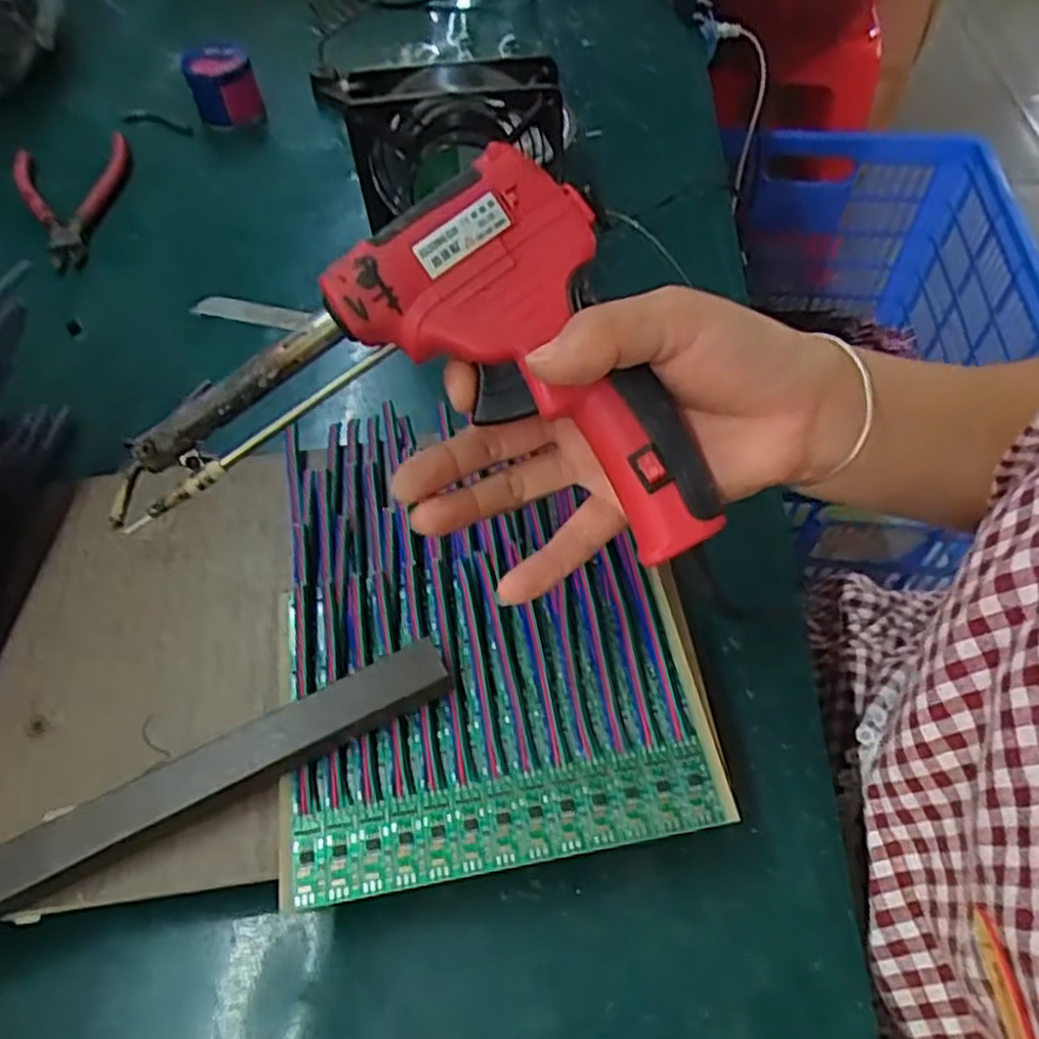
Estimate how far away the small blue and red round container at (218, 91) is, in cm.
63.2
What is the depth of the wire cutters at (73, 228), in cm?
58.8
